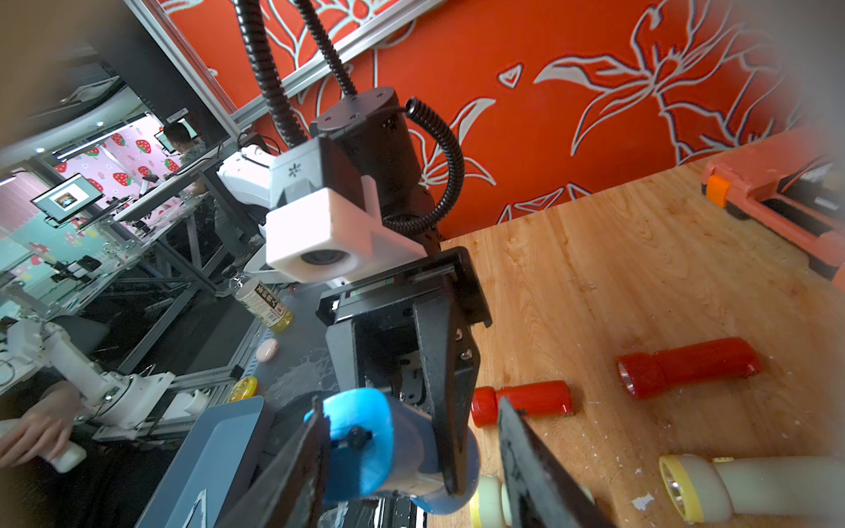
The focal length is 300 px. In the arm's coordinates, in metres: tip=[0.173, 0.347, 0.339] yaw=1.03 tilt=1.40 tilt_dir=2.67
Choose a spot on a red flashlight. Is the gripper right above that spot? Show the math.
Red flashlight: pixel (723, 358)
Where the gripper would land: (461, 481)
Offset right in the image ≈ 0.234 m
Offset up in the image ≈ 0.147 m
Image right, in the arm's axes = (cos(yaw), sin(yaw)) = (cos(1.03), sin(1.03)) = (0.515, 0.857)
Image up, in the arm's axes = (-sin(yaw), cos(yaw)) = (-0.857, 0.515)
Move = offset right · image right + offset up · image up = 0.234 · (0.515, 0.857) + 0.147 · (-0.857, 0.515) = (-0.005, 0.276) m
Target = tip + move = (0.173, 0.347) + (-0.005, 0.276) = (0.168, 0.623) m
Distance to move = √((-0.005)² + 0.276²) = 0.276 m
Lined up (within 0.02 m)? 0.276 ≥ 0.02, so no
